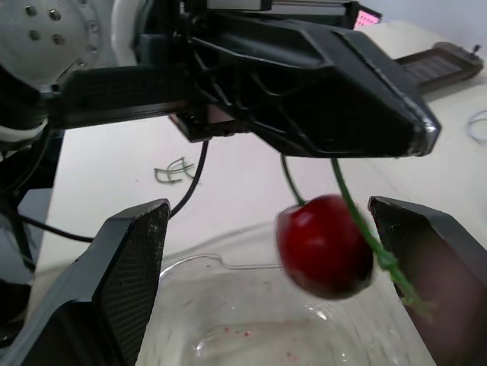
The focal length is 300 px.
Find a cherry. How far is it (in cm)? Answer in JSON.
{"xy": [323, 245], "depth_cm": 7.3}
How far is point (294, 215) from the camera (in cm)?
8.0
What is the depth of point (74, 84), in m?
0.085
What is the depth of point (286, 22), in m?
0.066
